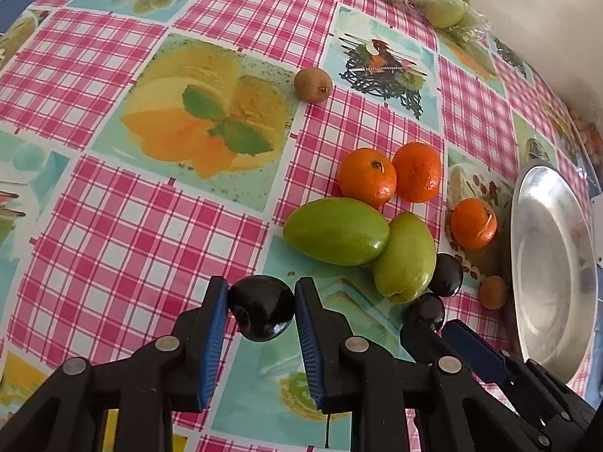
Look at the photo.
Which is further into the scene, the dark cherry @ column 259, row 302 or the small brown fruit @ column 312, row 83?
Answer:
small brown fruit
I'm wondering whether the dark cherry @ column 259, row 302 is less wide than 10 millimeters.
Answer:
no
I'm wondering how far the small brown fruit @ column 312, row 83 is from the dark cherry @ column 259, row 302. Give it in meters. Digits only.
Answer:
0.145
